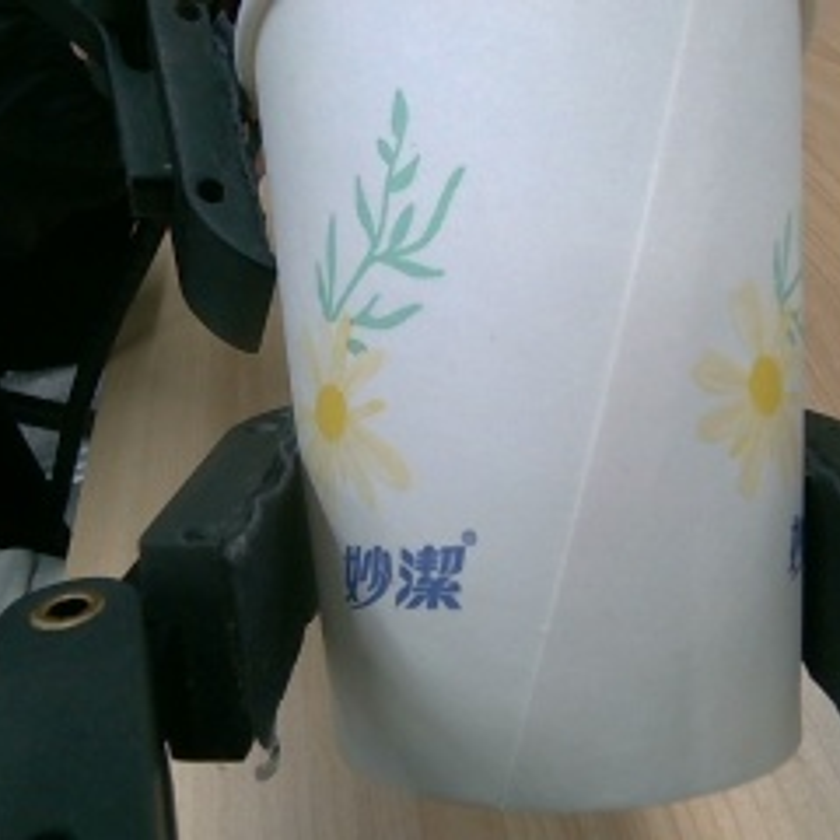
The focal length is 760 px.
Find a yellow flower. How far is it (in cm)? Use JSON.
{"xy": [750, 425], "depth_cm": 6.8}
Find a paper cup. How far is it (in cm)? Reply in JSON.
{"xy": [533, 152], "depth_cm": 6.1}
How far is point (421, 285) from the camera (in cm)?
6.4
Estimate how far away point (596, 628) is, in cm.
6.7
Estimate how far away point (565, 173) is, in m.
0.061
